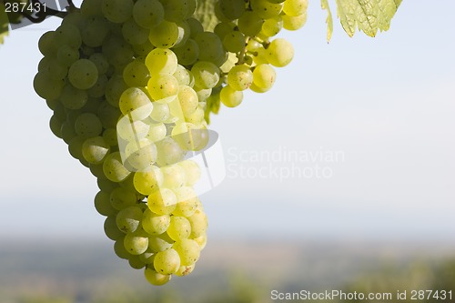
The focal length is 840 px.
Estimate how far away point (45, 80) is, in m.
0.371
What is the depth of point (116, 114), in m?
0.368
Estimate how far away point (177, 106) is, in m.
0.374
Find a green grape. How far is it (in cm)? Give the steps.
Location: (135, 104)
Opposite edges: (122, 93), (148, 115)
Apparent size = √((148 - 122)² + (115 - 93)²) = 34 px
Real size ≈ 1.5 cm
Distance from the camera = focal length · real size / apparent size = 840 · 1.5 / 34 = 37.1 cm
